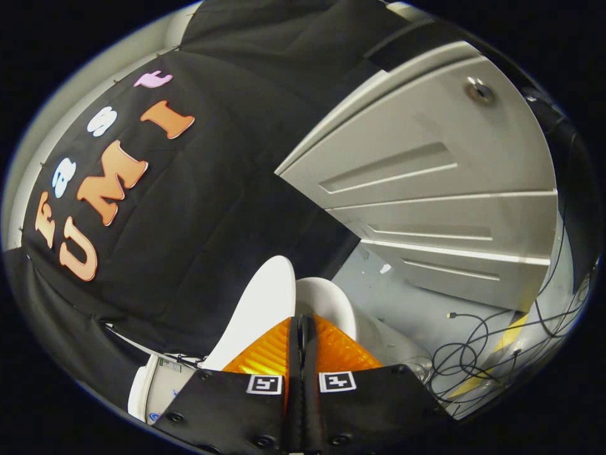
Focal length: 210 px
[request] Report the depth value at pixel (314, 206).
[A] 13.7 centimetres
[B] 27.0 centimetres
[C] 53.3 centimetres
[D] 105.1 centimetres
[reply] [D] 105.1 centimetres
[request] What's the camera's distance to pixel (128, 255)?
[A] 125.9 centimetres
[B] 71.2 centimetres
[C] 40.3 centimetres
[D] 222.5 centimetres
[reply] [B] 71.2 centimetres
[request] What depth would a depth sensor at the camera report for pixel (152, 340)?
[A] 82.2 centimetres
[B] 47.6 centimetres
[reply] [A] 82.2 centimetres
